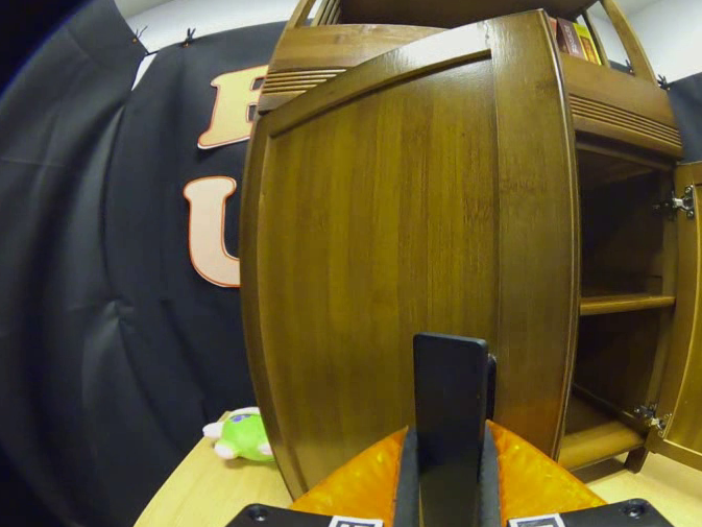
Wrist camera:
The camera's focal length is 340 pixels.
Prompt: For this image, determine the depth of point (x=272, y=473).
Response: roughly 53.0 centimetres

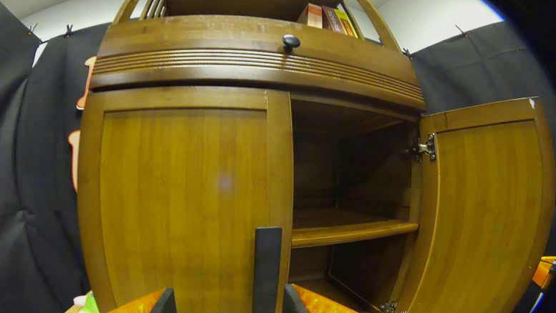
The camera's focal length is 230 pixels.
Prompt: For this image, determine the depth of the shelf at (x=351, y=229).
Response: roughly 34.8 centimetres

